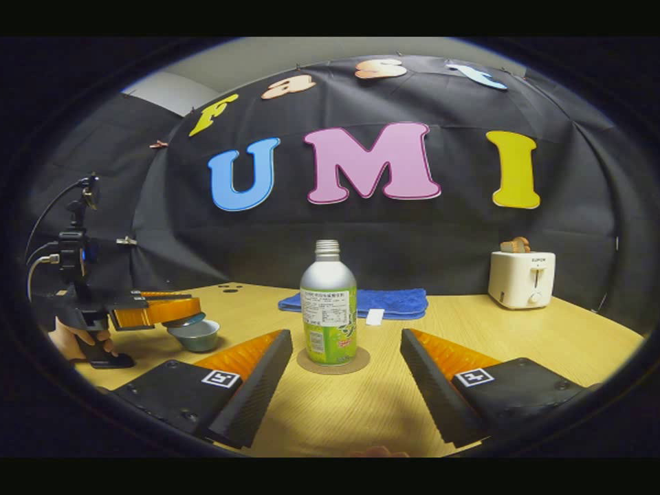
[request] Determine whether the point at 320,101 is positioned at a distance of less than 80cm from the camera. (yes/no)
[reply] yes
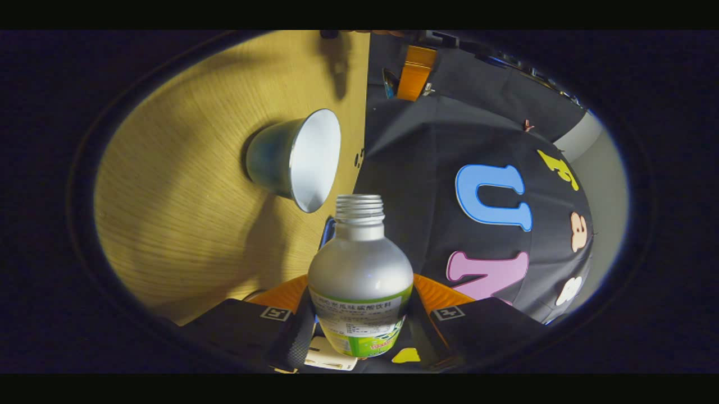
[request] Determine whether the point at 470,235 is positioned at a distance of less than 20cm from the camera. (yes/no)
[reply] no
